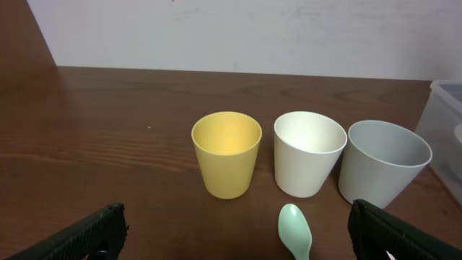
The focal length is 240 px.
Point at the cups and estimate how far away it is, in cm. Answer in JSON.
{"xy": [310, 162], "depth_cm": 23.3}
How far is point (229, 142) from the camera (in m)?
0.302
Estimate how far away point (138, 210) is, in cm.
26.8
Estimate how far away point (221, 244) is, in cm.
23.7
